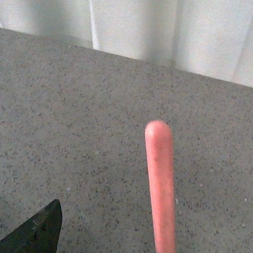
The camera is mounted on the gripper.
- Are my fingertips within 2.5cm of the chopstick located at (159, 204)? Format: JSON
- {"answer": true}
